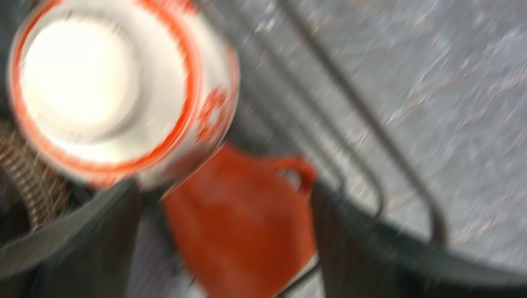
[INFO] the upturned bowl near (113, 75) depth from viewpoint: 14 centimetres.
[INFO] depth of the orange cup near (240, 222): 16 centimetres.
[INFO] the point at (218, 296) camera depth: 16 centimetres.
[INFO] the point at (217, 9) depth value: 22 centimetres.
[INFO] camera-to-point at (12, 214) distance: 17 centimetres.
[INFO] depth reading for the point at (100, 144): 15 centimetres.
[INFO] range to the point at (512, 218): 25 centimetres.
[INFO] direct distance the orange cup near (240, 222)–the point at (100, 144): 6 centimetres.
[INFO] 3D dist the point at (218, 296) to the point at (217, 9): 15 centimetres.
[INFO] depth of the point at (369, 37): 23 centimetres.
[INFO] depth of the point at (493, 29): 24 centimetres.
